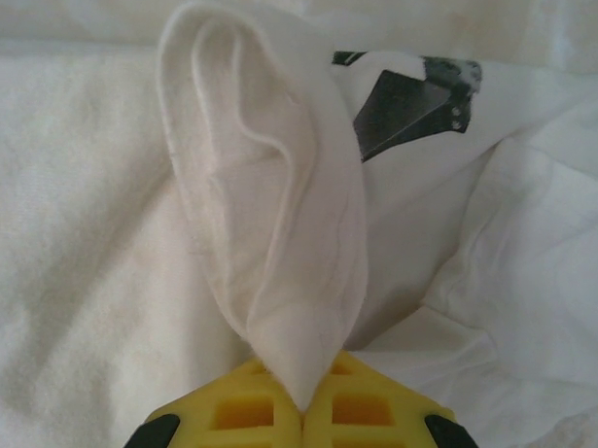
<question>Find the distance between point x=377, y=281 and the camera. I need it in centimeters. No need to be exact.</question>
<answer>14 centimeters</answer>
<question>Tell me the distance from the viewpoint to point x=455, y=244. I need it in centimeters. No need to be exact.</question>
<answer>15 centimeters</answer>
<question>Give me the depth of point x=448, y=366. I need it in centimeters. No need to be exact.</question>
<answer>15 centimeters</answer>
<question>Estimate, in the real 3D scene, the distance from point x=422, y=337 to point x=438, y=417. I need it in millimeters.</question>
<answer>81 millimeters</answer>
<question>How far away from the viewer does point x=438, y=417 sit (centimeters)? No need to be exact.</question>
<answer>6 centimeters</answer>
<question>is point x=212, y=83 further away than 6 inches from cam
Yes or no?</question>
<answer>no</answer>
